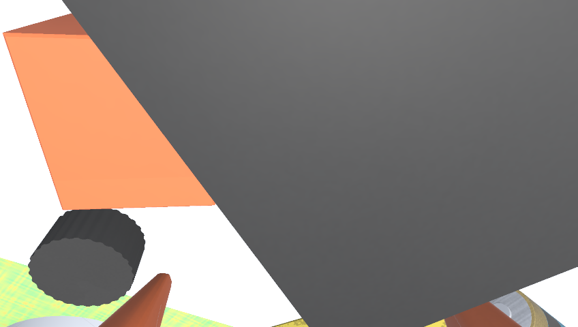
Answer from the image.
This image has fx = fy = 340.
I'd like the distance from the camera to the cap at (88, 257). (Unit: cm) 10.3 centimetres
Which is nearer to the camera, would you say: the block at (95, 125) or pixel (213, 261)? the block at (95, 125)
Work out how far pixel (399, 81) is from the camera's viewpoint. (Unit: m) 0.025 metres
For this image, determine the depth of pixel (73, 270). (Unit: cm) 10.5 centimetres
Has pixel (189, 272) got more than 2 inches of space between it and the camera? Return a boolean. true
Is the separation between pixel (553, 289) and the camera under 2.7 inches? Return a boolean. false
